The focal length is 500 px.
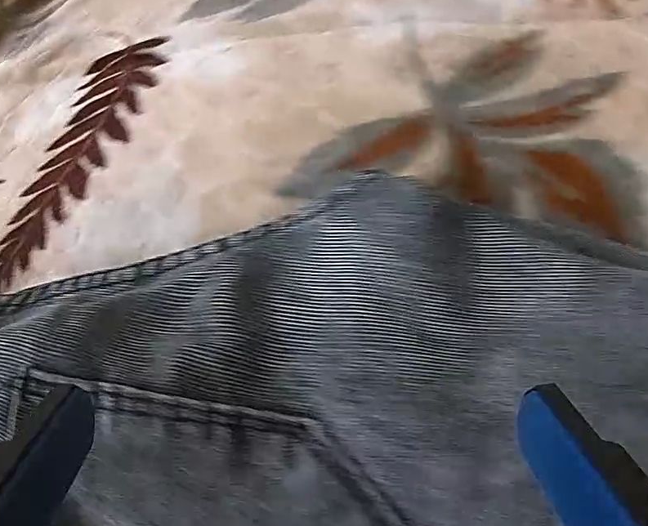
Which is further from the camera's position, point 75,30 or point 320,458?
point 75,30

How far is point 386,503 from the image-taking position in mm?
134

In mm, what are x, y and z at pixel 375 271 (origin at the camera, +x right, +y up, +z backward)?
(17, -3, -163)

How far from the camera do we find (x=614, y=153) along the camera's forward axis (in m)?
0.187

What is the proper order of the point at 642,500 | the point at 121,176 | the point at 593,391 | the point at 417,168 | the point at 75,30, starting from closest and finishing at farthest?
the point at 642,500, the point at 593,391, the point at 417,168, the point at 121,176, the point at 75,30

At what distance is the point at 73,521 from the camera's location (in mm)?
126

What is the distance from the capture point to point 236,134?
22.8cm

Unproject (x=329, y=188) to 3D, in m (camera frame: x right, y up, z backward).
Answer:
(0.002, 0.031, -0.205)

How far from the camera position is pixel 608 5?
221mm

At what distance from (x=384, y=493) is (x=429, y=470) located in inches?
0.58

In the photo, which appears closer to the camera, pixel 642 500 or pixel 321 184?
pixel 642 500

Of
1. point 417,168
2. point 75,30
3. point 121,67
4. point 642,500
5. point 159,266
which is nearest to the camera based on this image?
point 642,500

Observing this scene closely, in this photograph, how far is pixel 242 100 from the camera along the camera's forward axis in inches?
9.31

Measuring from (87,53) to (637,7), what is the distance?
345 mm

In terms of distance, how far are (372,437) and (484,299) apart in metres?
0.057

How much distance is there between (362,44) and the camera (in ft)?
0.783

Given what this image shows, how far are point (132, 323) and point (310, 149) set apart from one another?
0.107 m

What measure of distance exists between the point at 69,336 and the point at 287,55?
0.175 meters

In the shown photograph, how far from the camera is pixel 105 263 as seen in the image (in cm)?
20.9

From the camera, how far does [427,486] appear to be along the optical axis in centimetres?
13.5

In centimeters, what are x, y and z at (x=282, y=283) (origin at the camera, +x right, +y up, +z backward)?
(-1.4, -0.7, -17.0)

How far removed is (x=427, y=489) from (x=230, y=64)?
22.3 cm

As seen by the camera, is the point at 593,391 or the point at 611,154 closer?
the point at 593,391
